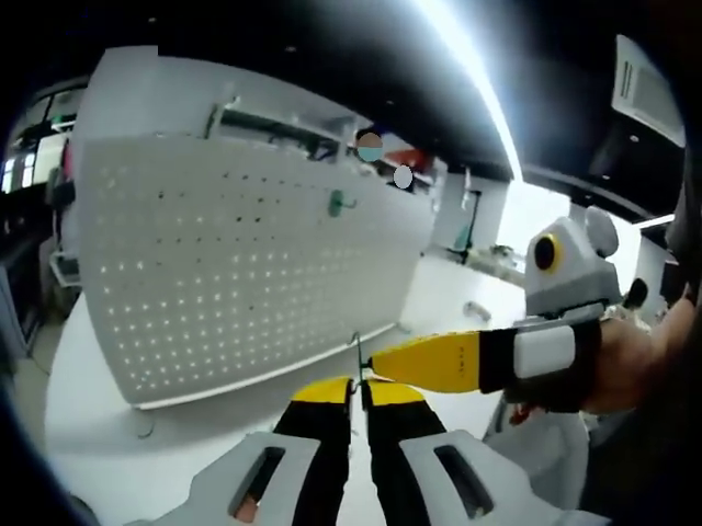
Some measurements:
Prompt: Camera-to-spot at pixel (531, 166) range? Reply in plain English.
Response: Its depth is about 342.7 cm.

Prompt: In this picture, how far from the camera is the spot at pixel (540, 161)? Reply in plain English.
Response: 307.6 cm or so.

Prompt: what depth is the spot at pixel (461, 141) at
Reply in plain English.
Response: Looks like 363.8 cm.

Prompt: Quick one: depth of the spot at pixel (185, 318)? Reply in plain English.
Response: The spot at pixel (185, 318) sits about 24.0 cm away.

Prompt: Is the spot at pixel (271, 391) further away from the camera than the spot at pixel (255, 181)?
Response: Yep

Prompt: what depth is the spot at pixel (306, 321) at
Reply in plain English.
Response: Maybe 40.5 cm.

Prompt: Estimate how far the spot at pixel (461, 141) lies from the spot at pixel (271, 391) in the physical scene. Reply in plain English.
Response: The distance is about 473.4 cm.

Prompt: Give an estimate of the distance between the spot at pixel (531, 166) and the spot at pixel (540, 161). Reply in plain English.
Response: Roughly 35.9 cm in a straight line.

